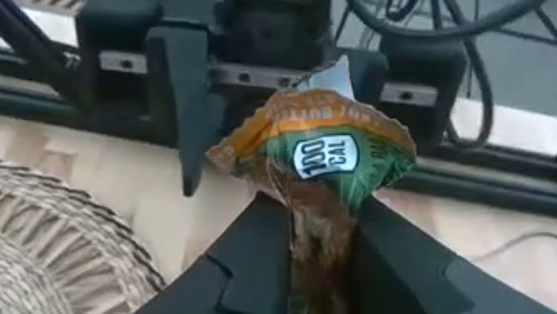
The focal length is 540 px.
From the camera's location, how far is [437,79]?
0.264 m

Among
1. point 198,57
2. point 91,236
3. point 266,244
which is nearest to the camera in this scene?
point 266,244

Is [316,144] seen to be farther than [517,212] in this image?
No

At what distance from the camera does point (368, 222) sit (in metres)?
0.090

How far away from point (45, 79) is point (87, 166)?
0.084 metres

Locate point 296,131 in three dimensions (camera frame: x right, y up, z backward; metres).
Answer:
(0.003, 0.005, -0.101)

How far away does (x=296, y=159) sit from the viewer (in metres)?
0.097

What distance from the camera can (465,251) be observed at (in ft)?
1.591

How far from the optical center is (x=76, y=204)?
0.414 meters

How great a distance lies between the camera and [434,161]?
0.555 metres

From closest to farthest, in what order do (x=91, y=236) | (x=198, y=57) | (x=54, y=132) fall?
(x=198, y=57) < (x=91, y=236) < (x=54, y=132)

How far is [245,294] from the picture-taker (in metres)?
0.065

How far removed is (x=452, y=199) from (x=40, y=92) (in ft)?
1.323

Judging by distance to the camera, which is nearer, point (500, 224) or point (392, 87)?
point (392, 87)

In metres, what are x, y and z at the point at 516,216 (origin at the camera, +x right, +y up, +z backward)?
(0.229, -0.056, -0.536)

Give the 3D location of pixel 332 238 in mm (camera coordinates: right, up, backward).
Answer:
(9, -14, -94)

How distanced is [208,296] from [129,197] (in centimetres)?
39.3

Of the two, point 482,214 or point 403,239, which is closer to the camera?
point 403,239

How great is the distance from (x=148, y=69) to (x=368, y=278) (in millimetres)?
204

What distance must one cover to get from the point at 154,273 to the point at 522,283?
11.97 inches

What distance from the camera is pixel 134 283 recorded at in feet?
1.234

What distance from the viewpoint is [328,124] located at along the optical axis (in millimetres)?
101

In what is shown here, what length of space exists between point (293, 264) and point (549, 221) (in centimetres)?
52.3
